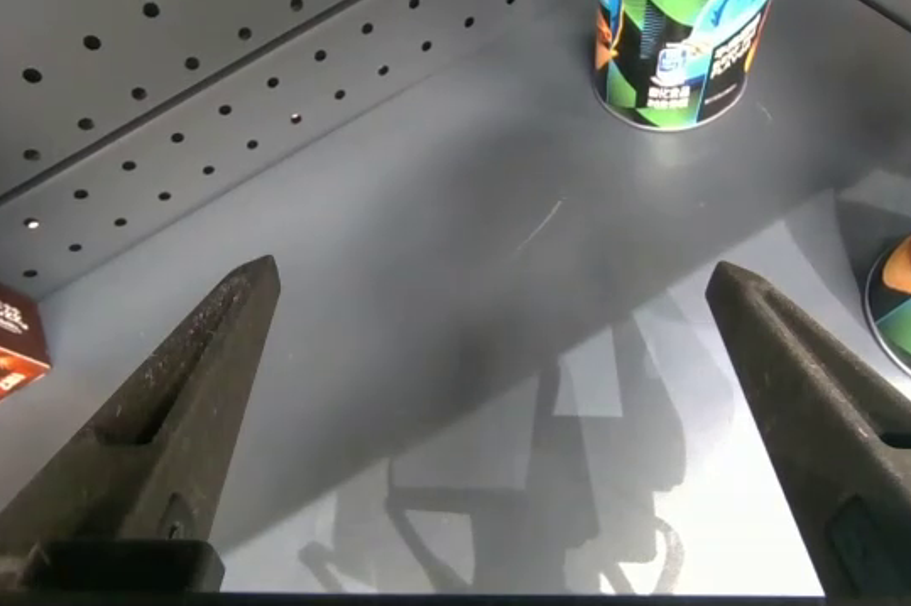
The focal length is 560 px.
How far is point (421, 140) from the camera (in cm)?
25.0
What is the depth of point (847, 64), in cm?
23.3
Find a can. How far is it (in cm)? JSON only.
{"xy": [676, 43], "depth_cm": 20.2}
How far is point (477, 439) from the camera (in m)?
0.189
